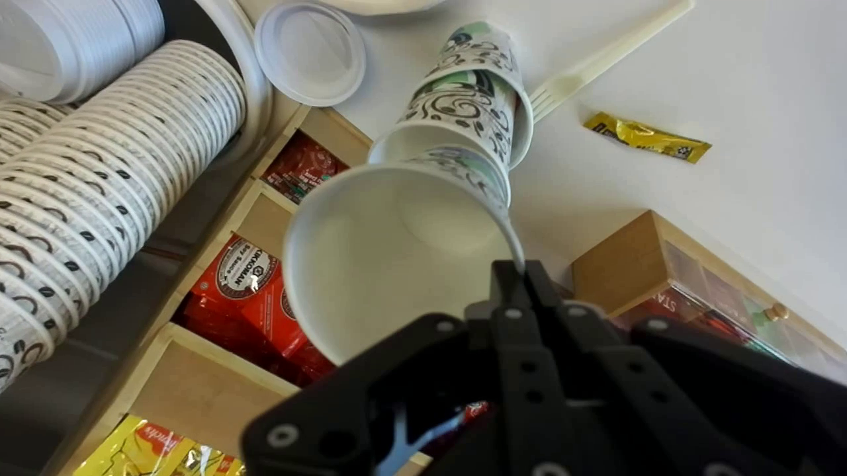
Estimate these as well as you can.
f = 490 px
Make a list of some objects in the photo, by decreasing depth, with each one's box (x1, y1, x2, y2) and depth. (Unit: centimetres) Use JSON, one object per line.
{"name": "wooden box", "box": [573, 211, 847, 384], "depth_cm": 45.5}
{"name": "yellow mustard packet", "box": [584, 112, 711, 163], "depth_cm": 42.2}
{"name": "white plastic lid", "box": [255, 2, 366, 107], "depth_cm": 41.6}
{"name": "white plastic fork", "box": [530, 0, 695, 124], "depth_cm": 41.1}
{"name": "white plate", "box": [132, 61, 231, 150], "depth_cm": 37.4}
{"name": "white plate", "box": [98, 86, 206, 177], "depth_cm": 36.2}
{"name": "white plate", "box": [87, 96, 197, 190], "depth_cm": 35.7}
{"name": "white plate", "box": [85, 100, 193, 195], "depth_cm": 33.6}
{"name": "white plate", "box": [60, 114, 177, 215], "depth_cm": 32.9}
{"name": "white plate", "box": [42, 128, 166, 228], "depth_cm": 31.6}
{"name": "white plate", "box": [15, 149, 146, 258], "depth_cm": 30.7}
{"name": "white plate", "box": [28, 142, 153, 243], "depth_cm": 29.9}
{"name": "white plate", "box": [0, 169, 120, 282], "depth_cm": 27.6}
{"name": "white plate", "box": [0, 194, 109, 307], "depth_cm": 26.7}
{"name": "wooden compartment organizer", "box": [42, 105, 371, 476], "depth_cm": 26.4}
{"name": "white plate", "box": [0, 249, 70, 345], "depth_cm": 26.1}
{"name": "white plate", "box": [0, 226, 90, 329], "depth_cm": 26.1}
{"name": "yellow mustard packet", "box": [73, 415, 195, 476], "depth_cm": 24.6}

